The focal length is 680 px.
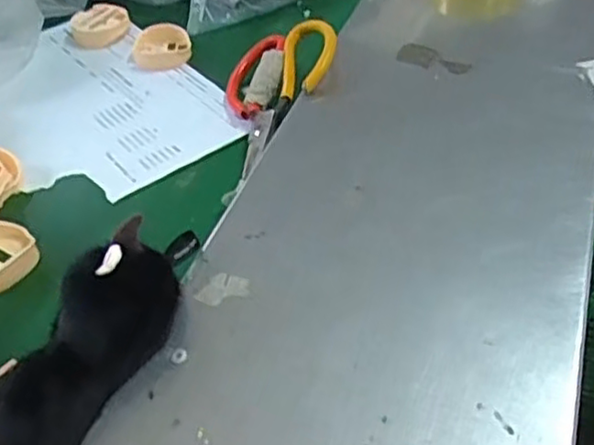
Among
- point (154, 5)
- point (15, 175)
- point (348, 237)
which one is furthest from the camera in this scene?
point (154, 5)

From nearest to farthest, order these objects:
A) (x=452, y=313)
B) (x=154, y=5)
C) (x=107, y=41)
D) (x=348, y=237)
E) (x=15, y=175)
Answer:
(x=452, y=313), (x=348, y=237), (x=15, y=175), (x=107, y=41), (x=154, y=5)

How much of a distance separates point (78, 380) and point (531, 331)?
0.25 m

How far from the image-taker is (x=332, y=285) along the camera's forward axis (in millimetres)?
408

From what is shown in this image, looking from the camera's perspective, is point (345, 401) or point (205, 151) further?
point (205, 151)

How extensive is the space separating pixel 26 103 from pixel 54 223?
0.555 feet

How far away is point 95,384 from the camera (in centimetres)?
36.5

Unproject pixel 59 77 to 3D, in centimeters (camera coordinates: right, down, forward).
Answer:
(-22.2, -13.6, 65.3)

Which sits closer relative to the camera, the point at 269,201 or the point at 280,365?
the point at 280,365

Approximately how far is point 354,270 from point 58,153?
11.29 inches

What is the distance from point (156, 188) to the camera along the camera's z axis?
0.53m

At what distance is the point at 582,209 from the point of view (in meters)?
0.44

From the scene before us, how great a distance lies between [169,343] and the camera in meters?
0.39

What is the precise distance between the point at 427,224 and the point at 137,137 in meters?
0.27

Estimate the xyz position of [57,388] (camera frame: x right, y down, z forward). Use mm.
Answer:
(-121, 84, 355)

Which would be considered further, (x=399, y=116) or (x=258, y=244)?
(x=399, y=116)

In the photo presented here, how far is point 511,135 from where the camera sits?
0.50 metres

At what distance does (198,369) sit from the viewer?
1.245 ft

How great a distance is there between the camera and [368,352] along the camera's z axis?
1.220 feet

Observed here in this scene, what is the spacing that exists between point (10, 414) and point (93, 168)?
0.25 metres

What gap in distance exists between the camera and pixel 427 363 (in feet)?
1.20

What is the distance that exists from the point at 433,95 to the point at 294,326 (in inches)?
9.61

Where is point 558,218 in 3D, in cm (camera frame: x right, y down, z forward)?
(17.5, -0.3, 44.0)
